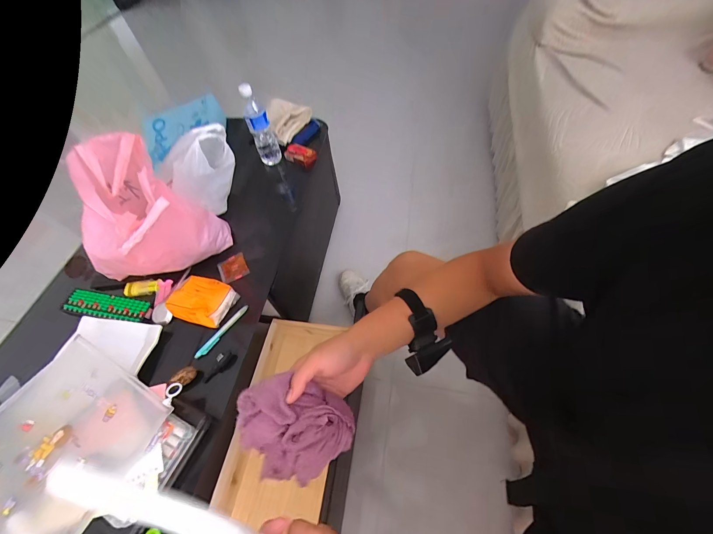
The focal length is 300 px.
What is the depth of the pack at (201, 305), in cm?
67.0
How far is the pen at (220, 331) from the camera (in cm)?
65.1
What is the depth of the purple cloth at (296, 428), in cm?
36.1
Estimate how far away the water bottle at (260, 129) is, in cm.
85.5
